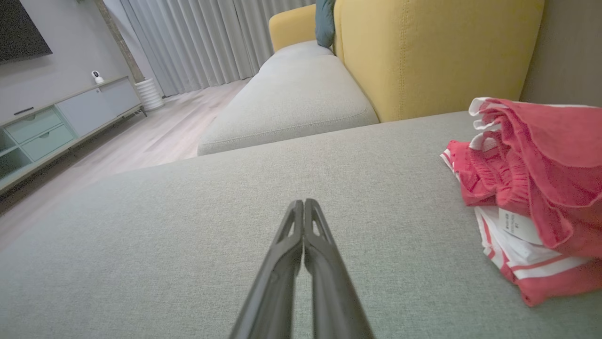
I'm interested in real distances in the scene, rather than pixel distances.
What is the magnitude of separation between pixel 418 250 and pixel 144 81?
12.369 feet

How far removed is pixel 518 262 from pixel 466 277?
0.04 m

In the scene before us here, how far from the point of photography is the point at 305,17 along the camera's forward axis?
234.8 centimetres

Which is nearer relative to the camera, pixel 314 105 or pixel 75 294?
pixel 75 294

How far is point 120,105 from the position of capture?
8.203ft

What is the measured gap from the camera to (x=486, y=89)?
1.668 feet

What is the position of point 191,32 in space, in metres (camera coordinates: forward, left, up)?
(3.276, 1.592, 2.246)

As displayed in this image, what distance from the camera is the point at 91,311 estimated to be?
0.24 meters

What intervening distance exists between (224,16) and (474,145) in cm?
394.2

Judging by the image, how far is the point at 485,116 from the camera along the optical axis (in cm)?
21.2

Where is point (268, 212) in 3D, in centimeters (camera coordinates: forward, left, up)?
(29.1, 4.1, -3.1)

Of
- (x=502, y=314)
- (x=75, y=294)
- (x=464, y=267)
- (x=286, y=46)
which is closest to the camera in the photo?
(x=502, y=314)

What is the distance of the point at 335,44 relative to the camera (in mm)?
1656

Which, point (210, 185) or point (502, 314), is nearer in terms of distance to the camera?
point (502, 314)

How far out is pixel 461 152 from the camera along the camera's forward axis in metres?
0.26

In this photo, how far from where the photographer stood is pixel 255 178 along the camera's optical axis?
1.196 feet

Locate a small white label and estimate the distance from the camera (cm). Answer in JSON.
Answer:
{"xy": [515, 225], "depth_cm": 18.8}

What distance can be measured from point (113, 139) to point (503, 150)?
3049mm
